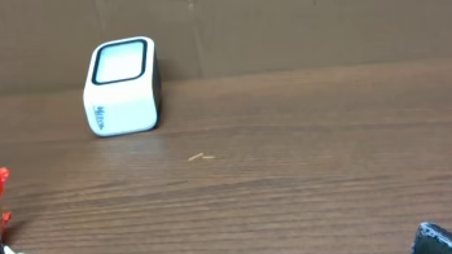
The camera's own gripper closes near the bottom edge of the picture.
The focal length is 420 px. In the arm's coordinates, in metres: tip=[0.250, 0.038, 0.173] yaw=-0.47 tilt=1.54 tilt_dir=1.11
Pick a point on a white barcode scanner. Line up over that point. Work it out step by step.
White barcode scanner: pixel (123, 84)
Going straight down, the gripper lands: below the image
Gap right in the image: about -0.129 m
Gap up in the image: about 0.404 m
Image right, in the arm's axes = (cos(yaw), sin(yaw)) = (cos(-0.47), sin(-0.47)) = (0.892, -0.453)
Image up, in the arm's axes = (-sin(yaw), cos(yaw)) = (0.453, 0.892)
Move = gap right * image right + gap up * image up = -0.129 * (0.892, -0.453) + 0.404 * (0.453, 0.892) = (0.068, 0.419) m
Goal = tip + move = (0.250, 0.038) + (0.068, 0.419) = (0.318, 0.457) m
Distance to move = sqrt(0.068^2 + 0.419^2) = 0.424 m
Lined up before the move (within 0.02 m)? 0.424 >= 0.02, so no
